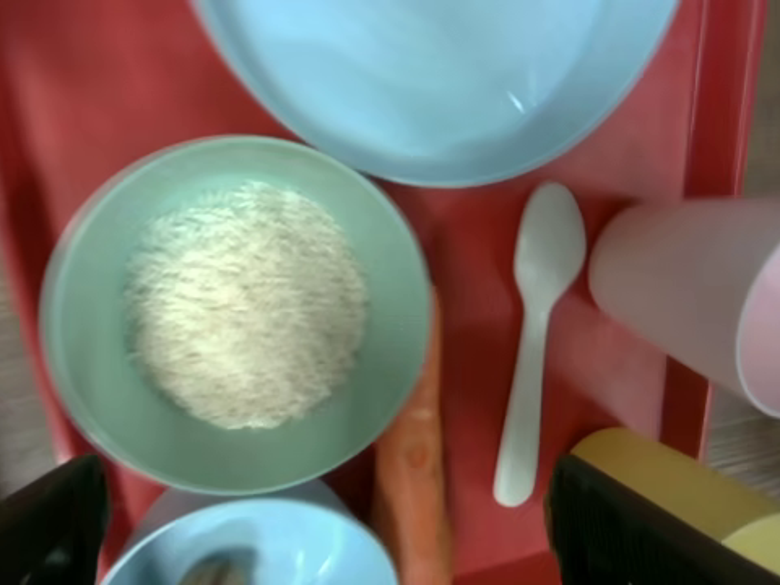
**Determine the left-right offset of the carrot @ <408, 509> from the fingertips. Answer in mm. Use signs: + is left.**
-32

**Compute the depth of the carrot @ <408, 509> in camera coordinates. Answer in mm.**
219

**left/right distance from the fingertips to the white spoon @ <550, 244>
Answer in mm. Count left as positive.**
-95

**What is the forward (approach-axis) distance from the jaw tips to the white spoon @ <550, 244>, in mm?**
144

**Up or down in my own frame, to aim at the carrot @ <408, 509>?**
down

